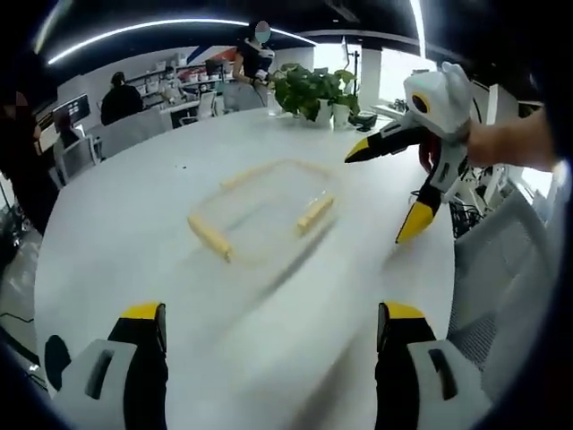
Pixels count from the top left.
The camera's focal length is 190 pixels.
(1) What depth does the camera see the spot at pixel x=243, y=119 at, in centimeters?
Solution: 84.7 centimeters
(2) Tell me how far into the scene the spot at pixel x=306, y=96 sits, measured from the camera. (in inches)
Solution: 24.8 inches
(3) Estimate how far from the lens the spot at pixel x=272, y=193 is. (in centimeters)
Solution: 32.5 centimeters
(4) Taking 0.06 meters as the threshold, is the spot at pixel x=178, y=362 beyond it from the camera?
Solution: Yes
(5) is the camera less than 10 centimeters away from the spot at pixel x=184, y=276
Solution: No
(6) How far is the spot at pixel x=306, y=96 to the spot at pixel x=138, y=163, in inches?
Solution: 26.1 inches
